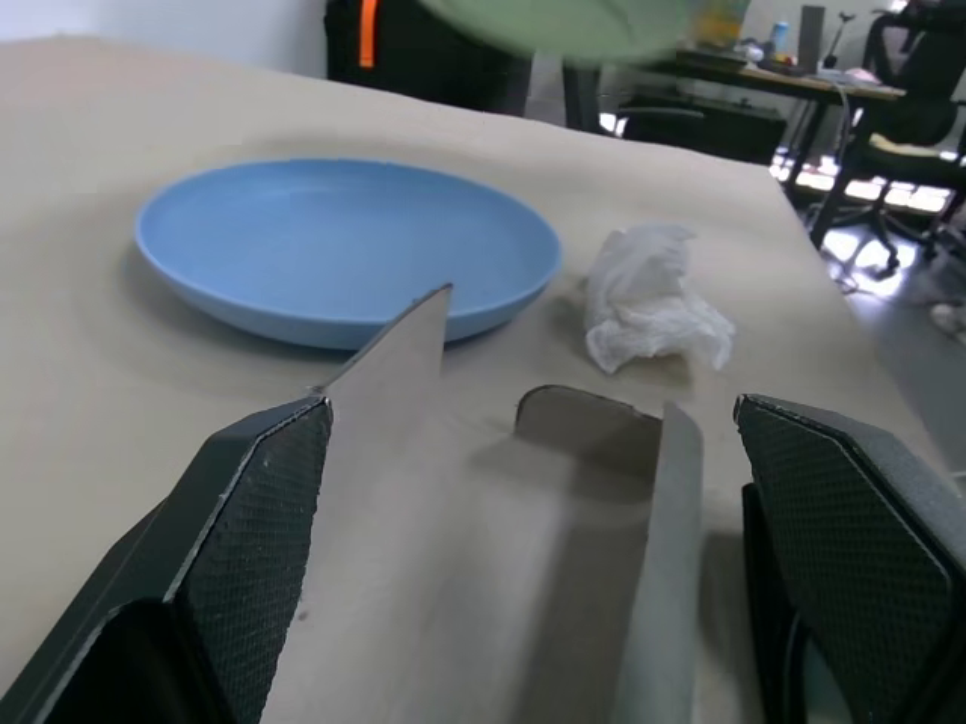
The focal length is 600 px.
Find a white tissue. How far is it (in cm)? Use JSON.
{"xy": [645, 312], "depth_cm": 24.2}
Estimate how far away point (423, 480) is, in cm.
18.4
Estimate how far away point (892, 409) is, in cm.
25.4
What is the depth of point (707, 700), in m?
0.138
